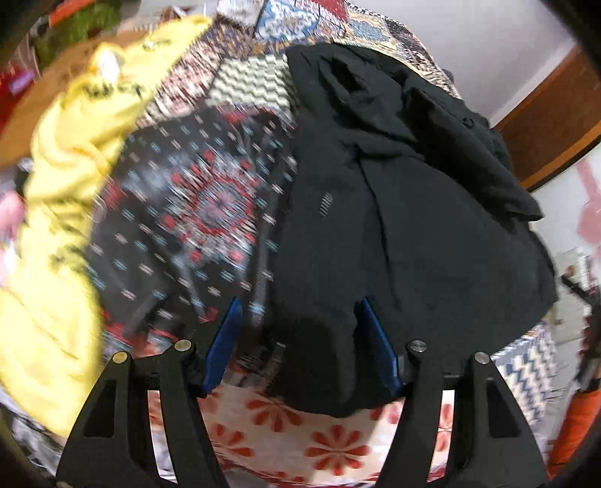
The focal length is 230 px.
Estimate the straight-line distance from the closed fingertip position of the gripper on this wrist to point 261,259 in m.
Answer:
0.04

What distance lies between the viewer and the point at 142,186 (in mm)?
143

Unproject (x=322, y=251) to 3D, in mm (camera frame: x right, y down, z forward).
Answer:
(12, 6, 132)

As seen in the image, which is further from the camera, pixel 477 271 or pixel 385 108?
pixel 385 108

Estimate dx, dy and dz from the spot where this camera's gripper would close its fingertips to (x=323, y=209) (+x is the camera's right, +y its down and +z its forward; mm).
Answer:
(15, -55, 15)

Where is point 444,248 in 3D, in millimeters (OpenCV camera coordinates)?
(102, 5, 143)

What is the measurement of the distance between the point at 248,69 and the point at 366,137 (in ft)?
0.80

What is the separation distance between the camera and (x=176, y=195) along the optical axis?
158 mm

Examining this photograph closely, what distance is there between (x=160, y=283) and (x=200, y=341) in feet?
0.27

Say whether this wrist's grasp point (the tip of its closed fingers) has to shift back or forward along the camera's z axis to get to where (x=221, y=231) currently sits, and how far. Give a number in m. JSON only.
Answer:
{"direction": "forward", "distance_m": 0.040}

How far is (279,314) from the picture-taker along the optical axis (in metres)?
0.12

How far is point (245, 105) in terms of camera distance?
0.667 ft

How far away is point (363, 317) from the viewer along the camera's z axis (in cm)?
10.1

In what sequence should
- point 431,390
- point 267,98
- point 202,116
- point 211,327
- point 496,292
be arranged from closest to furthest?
point 431,390 < point 211,327 < point 496,292 < point 202,116 < point 267,98

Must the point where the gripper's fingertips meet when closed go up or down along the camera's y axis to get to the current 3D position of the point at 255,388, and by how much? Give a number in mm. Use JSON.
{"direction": "down", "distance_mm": 50}

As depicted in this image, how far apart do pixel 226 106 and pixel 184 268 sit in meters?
0.16

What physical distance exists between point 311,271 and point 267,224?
4.8 centimetres

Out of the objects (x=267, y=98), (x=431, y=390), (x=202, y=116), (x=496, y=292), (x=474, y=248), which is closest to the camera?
(x=431, y=390)

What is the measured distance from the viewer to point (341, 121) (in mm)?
180

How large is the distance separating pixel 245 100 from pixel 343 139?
144mm

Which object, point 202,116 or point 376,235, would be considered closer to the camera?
point 376,235

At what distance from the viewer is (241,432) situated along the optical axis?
10.3cm

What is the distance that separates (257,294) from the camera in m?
0.13

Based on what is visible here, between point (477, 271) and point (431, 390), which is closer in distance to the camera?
point (431, 390)

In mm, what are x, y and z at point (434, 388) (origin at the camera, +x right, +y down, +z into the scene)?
(40, 43, 50)

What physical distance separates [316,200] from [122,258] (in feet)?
0.46

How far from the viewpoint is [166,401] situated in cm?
4.5
